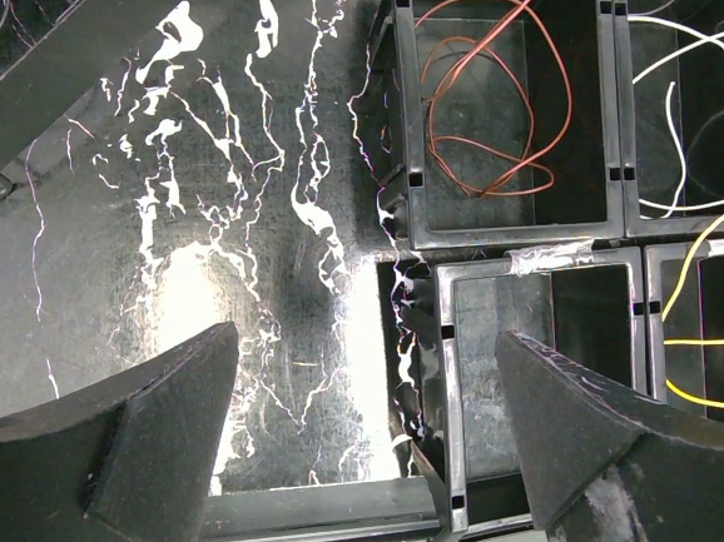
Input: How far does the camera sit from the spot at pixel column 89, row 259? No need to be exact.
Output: 12 inches.
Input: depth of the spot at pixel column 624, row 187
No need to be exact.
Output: 10 inches.
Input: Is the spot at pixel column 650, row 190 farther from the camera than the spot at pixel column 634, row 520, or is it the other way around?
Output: The spot at pixel column 650, row 190.
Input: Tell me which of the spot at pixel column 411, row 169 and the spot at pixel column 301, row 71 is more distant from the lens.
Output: The spot at pixel column 301, row 71.
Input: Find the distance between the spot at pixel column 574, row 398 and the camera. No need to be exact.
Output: 4 inches.
